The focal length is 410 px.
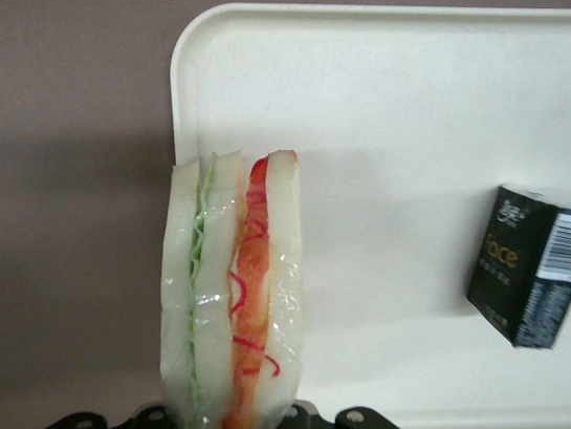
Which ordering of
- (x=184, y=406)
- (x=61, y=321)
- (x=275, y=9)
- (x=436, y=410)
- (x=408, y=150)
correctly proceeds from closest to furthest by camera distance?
(x=184, y=406)
(x=275, y=9)
(x=408, y=150)
(x=61, y=321)
(x=436, y=410)

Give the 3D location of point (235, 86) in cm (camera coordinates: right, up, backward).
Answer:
(-2.7, 6.8, -21.7)

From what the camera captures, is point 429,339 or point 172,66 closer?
point 172,66

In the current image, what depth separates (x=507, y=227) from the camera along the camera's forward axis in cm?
21.5

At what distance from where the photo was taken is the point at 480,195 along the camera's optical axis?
23.7 centimetres

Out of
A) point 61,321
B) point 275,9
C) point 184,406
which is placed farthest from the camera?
point 61,321

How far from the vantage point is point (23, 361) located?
256 mm

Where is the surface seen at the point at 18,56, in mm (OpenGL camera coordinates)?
(-139, 82, -213)

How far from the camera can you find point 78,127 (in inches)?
8.74

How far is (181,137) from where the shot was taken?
0.220 metres

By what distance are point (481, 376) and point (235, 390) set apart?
224 mm

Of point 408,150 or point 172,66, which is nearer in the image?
point 172,66

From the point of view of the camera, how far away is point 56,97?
218 mm

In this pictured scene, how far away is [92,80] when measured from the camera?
216 millimetres

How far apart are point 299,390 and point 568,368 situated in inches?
7.17

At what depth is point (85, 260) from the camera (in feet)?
0.790

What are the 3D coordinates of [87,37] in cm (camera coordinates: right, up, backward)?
(-10.2, 9.1, -21.1)

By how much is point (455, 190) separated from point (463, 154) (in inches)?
0.81

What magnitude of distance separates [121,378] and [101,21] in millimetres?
212

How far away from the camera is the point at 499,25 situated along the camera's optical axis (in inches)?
8.45

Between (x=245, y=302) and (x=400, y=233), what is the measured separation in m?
0.149

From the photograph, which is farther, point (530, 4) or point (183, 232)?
point (530, 4)

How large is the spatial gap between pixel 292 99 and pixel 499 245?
5.43 inches
